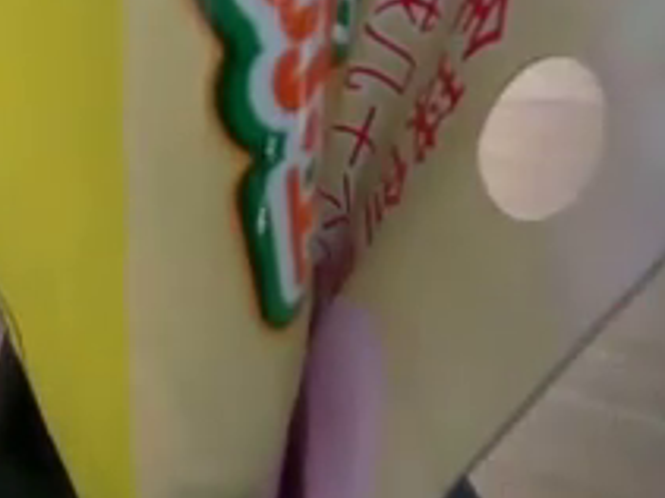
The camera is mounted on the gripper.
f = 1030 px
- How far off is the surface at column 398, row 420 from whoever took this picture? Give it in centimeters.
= 6.4
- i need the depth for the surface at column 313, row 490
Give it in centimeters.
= 6.7
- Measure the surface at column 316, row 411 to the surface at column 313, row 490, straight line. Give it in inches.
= 0.2
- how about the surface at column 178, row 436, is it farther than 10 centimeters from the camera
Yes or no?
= No
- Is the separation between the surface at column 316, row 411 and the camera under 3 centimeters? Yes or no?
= No
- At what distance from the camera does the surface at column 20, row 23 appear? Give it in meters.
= 0.053
